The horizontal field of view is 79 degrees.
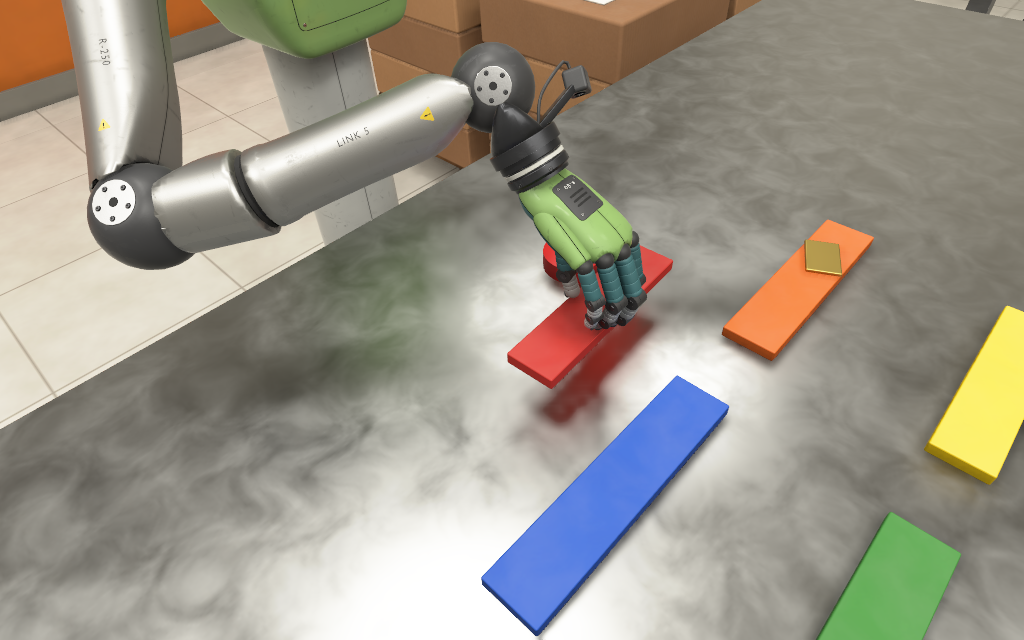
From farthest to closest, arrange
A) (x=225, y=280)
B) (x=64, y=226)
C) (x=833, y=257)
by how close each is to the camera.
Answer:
1. (x=64, y=226)
2. (x=225, y=280)
3. (x=833, y=257)

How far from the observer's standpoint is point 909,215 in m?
0.828

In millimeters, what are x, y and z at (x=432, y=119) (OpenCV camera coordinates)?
(-65, -164, 513)

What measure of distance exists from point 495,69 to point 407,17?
1.761 m

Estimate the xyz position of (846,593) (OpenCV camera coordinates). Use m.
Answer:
(0.253, 0.207, 0.473)

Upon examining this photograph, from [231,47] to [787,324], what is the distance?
3874mm

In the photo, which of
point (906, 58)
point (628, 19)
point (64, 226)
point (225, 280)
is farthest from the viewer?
point (64, 226)

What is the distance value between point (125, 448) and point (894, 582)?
2.255 ft

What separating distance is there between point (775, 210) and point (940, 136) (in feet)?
1.166

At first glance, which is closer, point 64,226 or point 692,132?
point 692,132

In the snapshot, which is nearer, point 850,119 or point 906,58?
point 850,119

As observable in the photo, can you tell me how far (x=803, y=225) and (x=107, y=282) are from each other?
220.6cm

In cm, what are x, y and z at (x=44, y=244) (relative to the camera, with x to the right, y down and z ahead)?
(-173.0, -27.9, 231.6)

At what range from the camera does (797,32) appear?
1284mm

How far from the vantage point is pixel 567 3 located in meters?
1.609

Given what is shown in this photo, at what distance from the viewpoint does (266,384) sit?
664mm

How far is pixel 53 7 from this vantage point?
10.061ft

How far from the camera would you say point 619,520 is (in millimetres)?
523

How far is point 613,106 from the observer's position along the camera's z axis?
3.557ft

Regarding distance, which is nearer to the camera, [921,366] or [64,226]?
[921,366]

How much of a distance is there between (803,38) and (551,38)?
0.657 metres

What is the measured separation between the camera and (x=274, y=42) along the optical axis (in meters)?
0.804

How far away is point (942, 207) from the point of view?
0.838 metres
